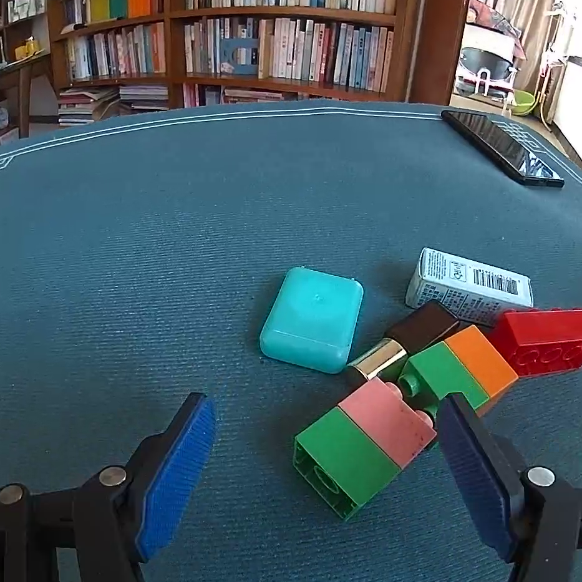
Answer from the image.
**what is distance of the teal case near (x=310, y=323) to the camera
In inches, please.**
6.6 in

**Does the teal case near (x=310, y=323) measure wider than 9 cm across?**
No

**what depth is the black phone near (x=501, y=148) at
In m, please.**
0.362 m

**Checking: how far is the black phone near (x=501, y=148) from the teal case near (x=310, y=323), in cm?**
32.8 cm

